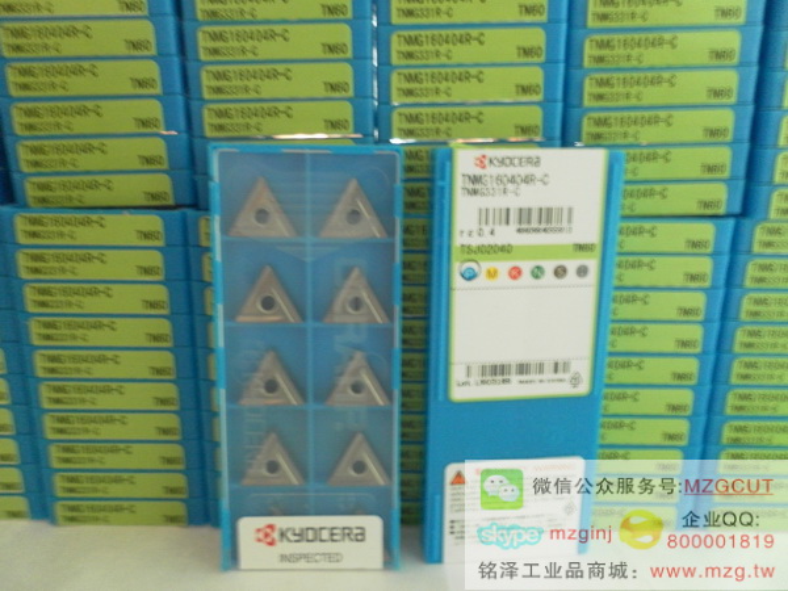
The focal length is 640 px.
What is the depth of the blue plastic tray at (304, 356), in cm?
15.6
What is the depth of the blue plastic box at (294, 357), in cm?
15.6
